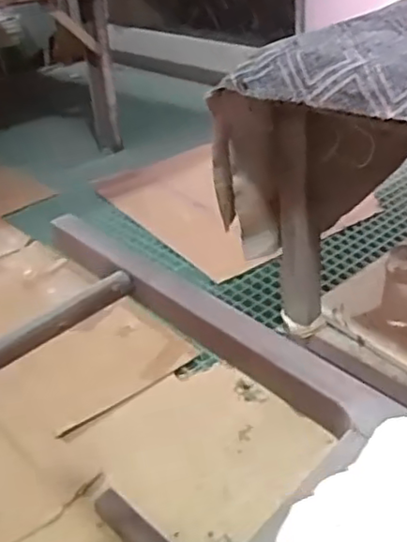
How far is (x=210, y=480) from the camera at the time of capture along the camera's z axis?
129.8 centimetres

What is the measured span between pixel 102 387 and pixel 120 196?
1.122m

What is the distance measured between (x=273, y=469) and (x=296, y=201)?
21.58 inches

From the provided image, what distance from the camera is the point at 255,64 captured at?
112.6 centimetres

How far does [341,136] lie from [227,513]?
2.412ft

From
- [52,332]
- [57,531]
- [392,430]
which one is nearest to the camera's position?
[392,430]

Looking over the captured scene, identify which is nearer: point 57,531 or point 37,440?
point 57,531

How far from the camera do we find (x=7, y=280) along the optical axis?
6.786 ft

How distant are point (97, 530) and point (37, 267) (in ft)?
3.505

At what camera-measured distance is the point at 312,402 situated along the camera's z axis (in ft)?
1.978

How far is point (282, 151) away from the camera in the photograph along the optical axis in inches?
49.40

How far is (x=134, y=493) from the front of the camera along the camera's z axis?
127.6 centimetres

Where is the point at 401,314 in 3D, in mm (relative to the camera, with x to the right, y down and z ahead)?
(426, 93, 1350)

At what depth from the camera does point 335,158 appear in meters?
1.200

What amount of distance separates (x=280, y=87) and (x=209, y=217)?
1277 millimetres

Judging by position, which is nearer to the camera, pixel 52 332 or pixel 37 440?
pixel 52 332

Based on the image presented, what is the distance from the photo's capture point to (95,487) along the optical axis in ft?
4.308

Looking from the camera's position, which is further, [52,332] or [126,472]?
[126,472]

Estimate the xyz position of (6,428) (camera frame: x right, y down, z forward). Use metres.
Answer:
(-0.436, 0.346, 1.458)

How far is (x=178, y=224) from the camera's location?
7.591 ft

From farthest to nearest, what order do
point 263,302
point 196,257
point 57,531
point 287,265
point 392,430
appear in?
point 196,257 → point 263,302 → point 287,265 → point 57,531 → point 392,430

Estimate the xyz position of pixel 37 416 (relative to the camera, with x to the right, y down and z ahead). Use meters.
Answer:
(-0.375, 0.327, 1.480)

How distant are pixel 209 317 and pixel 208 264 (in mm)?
1532
